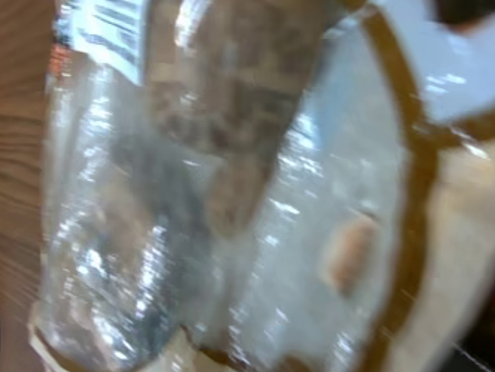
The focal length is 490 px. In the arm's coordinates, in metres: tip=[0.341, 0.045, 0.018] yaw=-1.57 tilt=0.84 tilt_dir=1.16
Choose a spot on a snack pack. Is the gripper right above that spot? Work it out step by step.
Snack pack: at (331, 54)
Where the gripper would land: (249, 316)
Error right in the image ≈ 0.017 m
Error up in the image ≈ 0.055 m
Image right, in the arm's axes = (cos(yaw), sin(yaw)) = (cos(-1.57), sin(-1.57)) = (0.001, -1.000)
Image up, in the arm's axes = (-sin(yaw), cos(yaw)) = (1.000, 0.001)
Move = error right × image right + error up × image up = 0.017 × (0.001, -1.000) + 0.055 × (1.000, 0.001) = (0.055, -0.017) m
New position = tip + move = (0.341, 0.045) + (0.055, -0.017) = (0.396, 0.028) m
Length of the move = √(0.055² + (-0.017)²) = 0.058 m
Lined up (within 0.02 m)? 0.058 ≥ 0.02, so no
